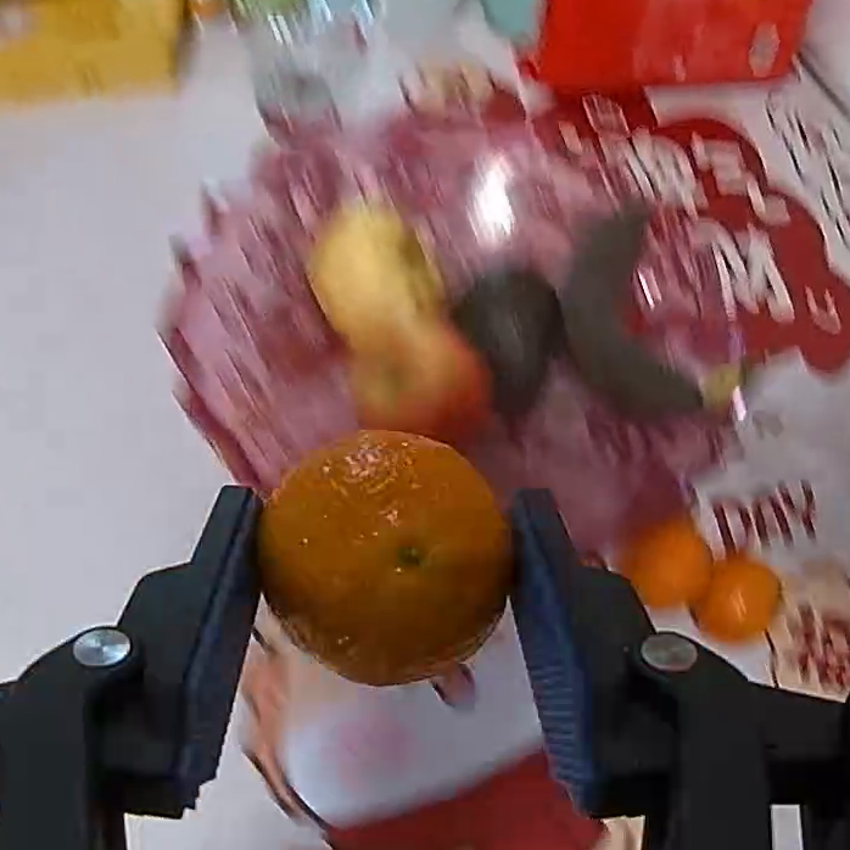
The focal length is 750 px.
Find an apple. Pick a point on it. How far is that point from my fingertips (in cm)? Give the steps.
Where the fingertips would meet: at (371, 516), depth: about 13.1 cm
Apple: at (421, 376), depth: about 32.1 cm
Forward = object depth - fingertip depth = 32.1 - 13.1 = 19.0 cm
Right of the fingertips: about 2.1 cm
Down from the fingertips: about -1.1 cm
Distance = sqrt(forward^2 + right^2 + down^2) = sqrt(19.0^2 + 2.1^2 + (-1.1)^2) = 19.1 cm
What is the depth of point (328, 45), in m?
0.57
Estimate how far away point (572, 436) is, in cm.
37.7
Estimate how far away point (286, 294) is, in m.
0.39
